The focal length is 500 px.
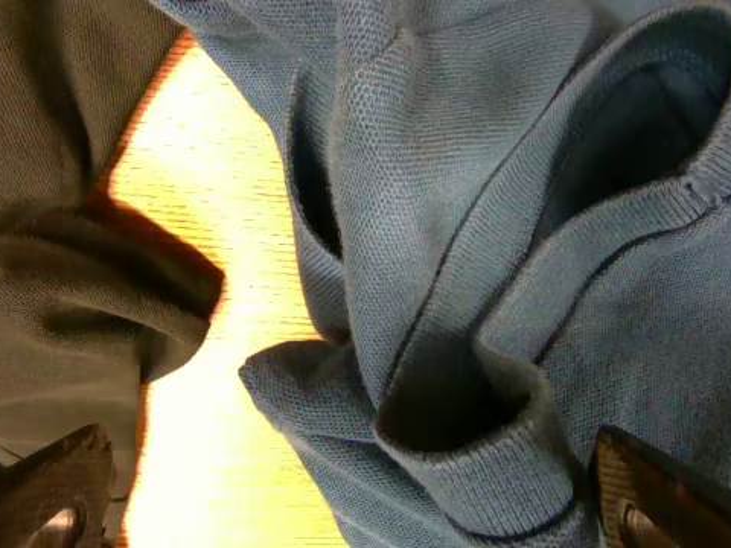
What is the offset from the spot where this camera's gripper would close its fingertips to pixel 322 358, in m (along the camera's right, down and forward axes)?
(-0.008, -0.013, 0.030)

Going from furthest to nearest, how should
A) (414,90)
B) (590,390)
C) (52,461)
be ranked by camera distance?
(590,390)
(414,90)
(52,461)

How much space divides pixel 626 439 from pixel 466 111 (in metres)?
0.07

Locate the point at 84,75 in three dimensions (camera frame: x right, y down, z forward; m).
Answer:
(-0.081, -0.057, 0.139)

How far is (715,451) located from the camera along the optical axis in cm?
14.4

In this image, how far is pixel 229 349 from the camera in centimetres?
19.5

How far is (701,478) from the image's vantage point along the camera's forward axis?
0.236ft

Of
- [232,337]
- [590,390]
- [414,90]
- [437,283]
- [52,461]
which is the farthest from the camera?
[232,337]

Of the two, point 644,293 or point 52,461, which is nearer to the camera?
point 52,461

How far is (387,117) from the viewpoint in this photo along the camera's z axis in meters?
0.09

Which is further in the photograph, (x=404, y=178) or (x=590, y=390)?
(x=590, y=390)

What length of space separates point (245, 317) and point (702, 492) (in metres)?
0.15

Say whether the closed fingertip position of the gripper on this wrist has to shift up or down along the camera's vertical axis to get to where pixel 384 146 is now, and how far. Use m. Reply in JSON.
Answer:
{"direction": "up", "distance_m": 0.057}

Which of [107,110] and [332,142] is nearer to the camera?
[332,142]

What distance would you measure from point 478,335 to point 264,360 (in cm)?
5.5

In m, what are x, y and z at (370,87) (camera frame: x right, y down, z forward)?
(0.001, -0.032, 0.086)

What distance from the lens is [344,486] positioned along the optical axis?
13.2cm

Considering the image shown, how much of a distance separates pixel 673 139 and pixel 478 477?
4.65 inches

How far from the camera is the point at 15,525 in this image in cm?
6.8

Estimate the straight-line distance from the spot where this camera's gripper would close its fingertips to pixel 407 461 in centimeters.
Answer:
1.8

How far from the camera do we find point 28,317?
0.14 metres

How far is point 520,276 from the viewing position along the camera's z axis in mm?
137

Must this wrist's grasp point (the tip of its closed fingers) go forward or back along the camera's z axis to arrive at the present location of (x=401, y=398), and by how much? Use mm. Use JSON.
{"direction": "forward", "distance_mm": 24}

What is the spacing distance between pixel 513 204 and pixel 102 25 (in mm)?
123

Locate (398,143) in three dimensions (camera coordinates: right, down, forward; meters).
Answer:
(0.006, -0.024, 0.092)

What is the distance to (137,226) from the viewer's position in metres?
0.17

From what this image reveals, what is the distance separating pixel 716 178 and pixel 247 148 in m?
0.14
